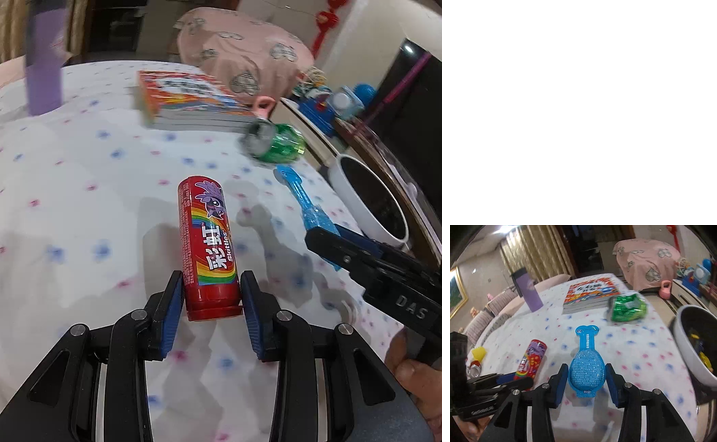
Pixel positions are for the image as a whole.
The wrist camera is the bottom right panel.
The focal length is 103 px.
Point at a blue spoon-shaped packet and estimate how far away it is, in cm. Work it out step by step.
Pixel: (587, 363)
Edge pixels: (571, 361), (603, 361)
Apparent span = 603 - 571 = 32 px
True span ≈ 3.5 cm
Distance = focal length · true span / apparent span = 103 · 3.5 / 32 = 11.3 cm
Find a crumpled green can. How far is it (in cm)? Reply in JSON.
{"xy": [628, 307], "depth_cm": 19.2}
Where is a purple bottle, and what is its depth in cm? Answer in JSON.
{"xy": [528, 292], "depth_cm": 31.9}
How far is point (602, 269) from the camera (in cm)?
276.7
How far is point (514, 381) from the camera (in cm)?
10.3
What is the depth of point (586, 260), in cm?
261.2
